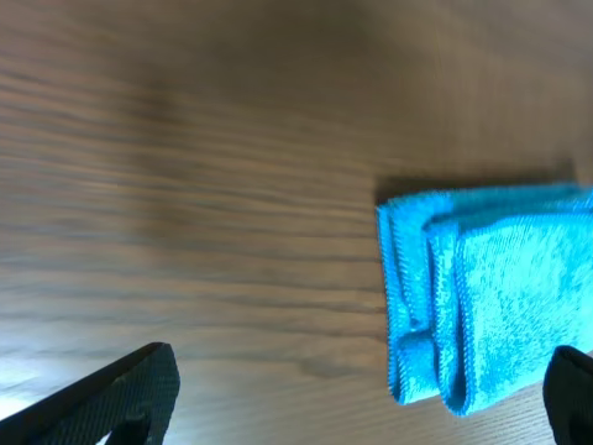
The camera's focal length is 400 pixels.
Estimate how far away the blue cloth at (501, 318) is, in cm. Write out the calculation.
Real size ~ 11.7 cm
Edge pixels: (493, 188), (507, 395)
Size in the image = sqrt((507 - 493)**2 + (395 - 188)**2) = 207 px
Distance = focal length * real size / size in the image = 400 * 11.7 / 207 = 22.6 cm
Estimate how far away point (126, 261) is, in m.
0.164
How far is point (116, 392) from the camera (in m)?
0.073
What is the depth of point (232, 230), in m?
0.182
